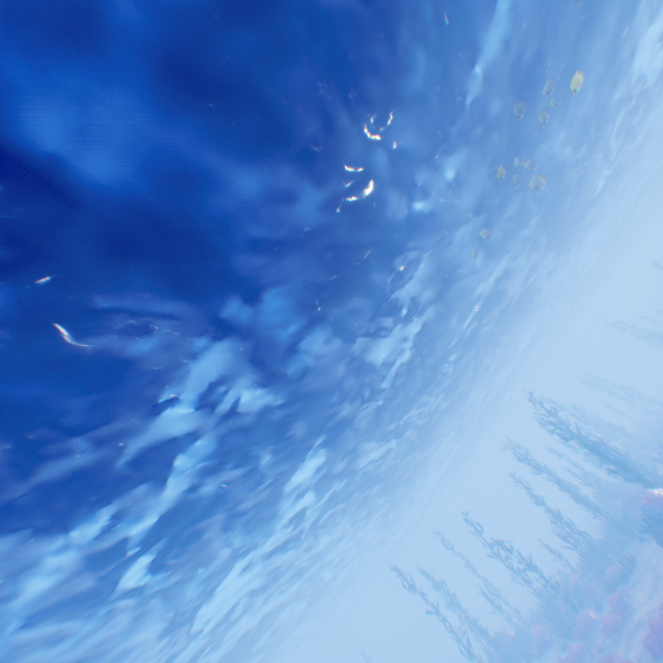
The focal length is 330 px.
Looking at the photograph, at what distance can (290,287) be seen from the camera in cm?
889

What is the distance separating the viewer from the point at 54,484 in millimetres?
7309

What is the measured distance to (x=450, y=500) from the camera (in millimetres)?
77125

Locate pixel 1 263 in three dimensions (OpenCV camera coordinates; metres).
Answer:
(-4.84, -0.99, 4.86)

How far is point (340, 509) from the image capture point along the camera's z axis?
22594 millimetres

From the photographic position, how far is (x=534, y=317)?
31797 mm

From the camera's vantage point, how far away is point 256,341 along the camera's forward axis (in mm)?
9102

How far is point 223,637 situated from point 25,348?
78.1 ft

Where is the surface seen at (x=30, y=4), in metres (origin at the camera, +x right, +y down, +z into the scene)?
(-3.51, -3.81, 3.86)

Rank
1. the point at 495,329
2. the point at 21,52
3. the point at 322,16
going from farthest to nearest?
1. the point at 495,329
2. the point at 322,16
3. the point at 21,52

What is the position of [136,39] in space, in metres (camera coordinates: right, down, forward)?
(-2.69, -4.02, 4.57)

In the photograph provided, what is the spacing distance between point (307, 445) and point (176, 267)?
33.4 feet

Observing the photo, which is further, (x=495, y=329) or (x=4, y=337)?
(x=495, y=329)

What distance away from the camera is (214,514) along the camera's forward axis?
12344 millimetres

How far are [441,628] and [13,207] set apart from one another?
294 feet

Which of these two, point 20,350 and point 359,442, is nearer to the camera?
point 20,350

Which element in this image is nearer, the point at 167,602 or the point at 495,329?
the point at 167,602

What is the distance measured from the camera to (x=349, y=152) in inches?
311

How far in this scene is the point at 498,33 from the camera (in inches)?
357

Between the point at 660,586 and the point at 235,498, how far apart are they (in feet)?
58.1

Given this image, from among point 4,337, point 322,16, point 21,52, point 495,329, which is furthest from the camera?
point 495,329

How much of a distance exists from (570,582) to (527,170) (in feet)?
77.8

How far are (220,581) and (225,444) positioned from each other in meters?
9.99
